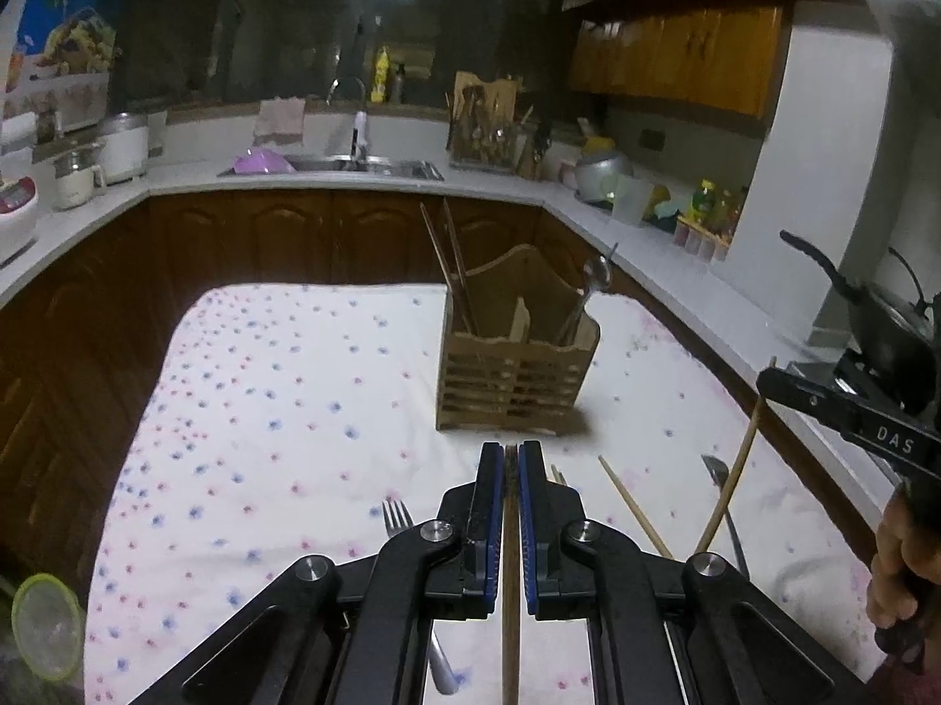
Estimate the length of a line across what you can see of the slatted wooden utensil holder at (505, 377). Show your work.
Actual size ≈ 19.1 cm
Edges: (511, 429), (530, 245)
Size in pixels = √((530 − 511)² + (429 − 245)²) = 185 px
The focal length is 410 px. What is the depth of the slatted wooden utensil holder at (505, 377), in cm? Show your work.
Distance from the camera = focal length × actual size ÷ size in pixels = 410 × 19.1 ÷ 185 = 42.3 cm
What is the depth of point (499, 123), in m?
1.493
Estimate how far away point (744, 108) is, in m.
0.787
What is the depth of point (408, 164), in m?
1.505
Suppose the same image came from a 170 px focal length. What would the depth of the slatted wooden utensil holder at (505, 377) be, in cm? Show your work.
Distance from the camera = focal length × actual size ÷ size in pixels = 170 × 19.1 ÷ 185 = 17.6 cm
